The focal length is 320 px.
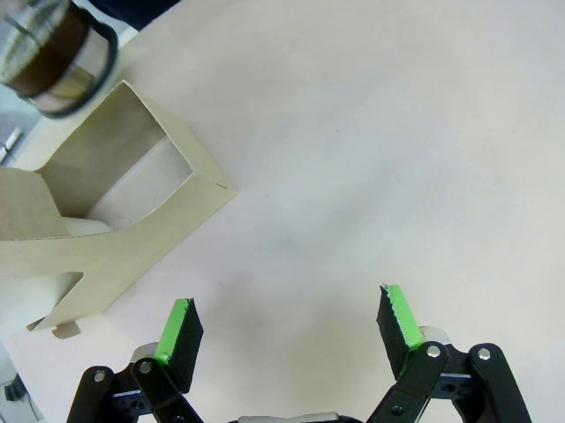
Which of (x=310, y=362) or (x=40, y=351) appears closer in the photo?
(x=310, y=362)

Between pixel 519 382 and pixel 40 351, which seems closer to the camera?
pixel 519 382

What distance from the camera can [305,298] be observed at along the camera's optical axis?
24.0cm

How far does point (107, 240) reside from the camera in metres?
0.166

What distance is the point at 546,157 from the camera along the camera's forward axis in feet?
0.714

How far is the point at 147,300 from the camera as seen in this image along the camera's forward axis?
25.9 cm

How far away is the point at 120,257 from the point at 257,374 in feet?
0.468

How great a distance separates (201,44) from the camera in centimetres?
27.0

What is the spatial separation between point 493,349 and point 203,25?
1.095 feet

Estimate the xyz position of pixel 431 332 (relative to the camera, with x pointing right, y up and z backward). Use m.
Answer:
(0.053, -0.041, -0.100)

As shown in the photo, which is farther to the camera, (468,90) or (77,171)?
(468,90)

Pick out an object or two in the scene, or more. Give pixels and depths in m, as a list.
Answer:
- brown cardboard carrier (116,219): 0.268 m

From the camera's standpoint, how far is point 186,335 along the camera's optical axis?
0.391ft

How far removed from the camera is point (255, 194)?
25.2 centimetres

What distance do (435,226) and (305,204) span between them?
10.4cm

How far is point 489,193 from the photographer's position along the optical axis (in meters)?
0.225

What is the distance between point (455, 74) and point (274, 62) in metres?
0.162

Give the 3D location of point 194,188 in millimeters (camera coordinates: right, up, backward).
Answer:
(-54, 17, -191)
